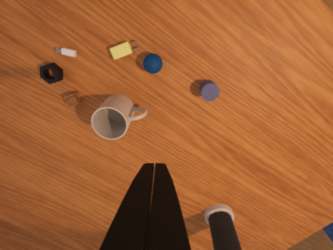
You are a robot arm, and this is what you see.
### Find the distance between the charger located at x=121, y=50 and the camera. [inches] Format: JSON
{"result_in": 14.9}

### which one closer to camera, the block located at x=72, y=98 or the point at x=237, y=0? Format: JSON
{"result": "point at x=237, y=0"}

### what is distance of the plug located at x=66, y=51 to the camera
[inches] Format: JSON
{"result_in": 15.3}

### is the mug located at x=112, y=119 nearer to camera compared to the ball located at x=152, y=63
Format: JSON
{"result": false}

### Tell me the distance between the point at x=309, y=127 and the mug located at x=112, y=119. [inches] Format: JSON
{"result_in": 19.1}

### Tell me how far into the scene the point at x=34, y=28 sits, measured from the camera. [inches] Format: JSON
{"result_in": 15.0}

